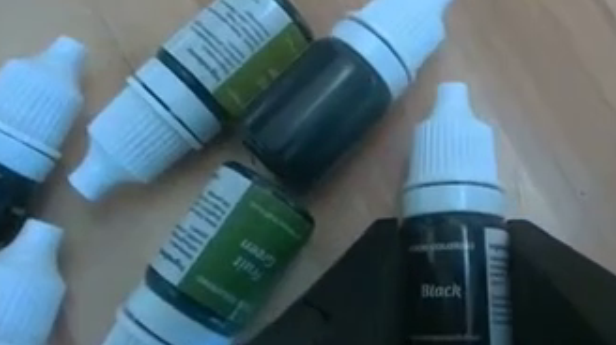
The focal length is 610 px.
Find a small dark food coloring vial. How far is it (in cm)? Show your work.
Pixel: (453, 199)
Opposite edges: (402, 225), (503, 223)
Apparent span = sqrt((503 - 402)^2 + (225 - 223)^2) = 101 px
True span ≈ 1.6 cm
Depth = focal length * true span / apparent span = 610 * 1.6 / 101 = 9.7 cm
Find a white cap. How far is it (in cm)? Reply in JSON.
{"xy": [395, 32], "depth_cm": 10.9}
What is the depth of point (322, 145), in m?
0.101
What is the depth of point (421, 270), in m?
0.096
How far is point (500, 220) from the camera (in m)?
0.101
